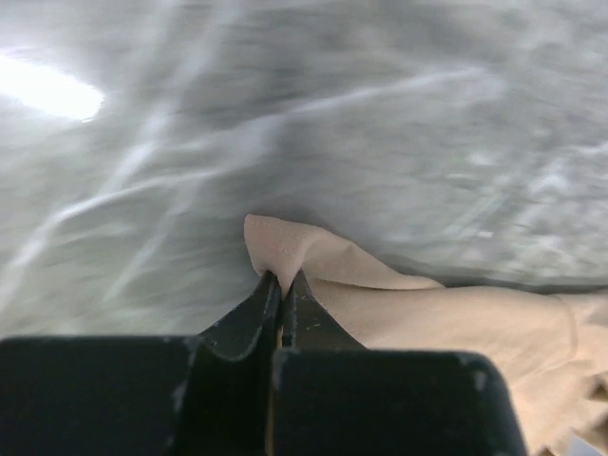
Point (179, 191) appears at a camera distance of 12.2 centimeters.
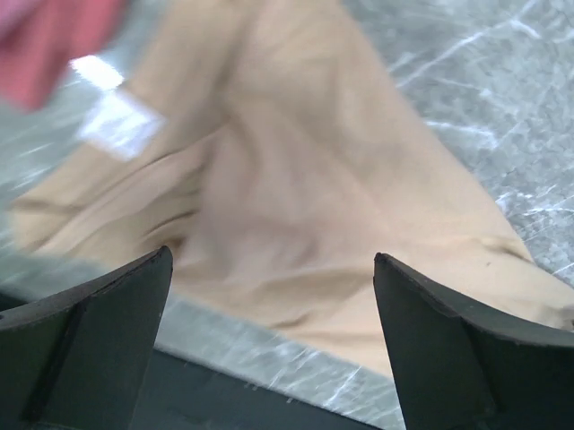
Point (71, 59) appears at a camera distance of 17.2 centimeters.
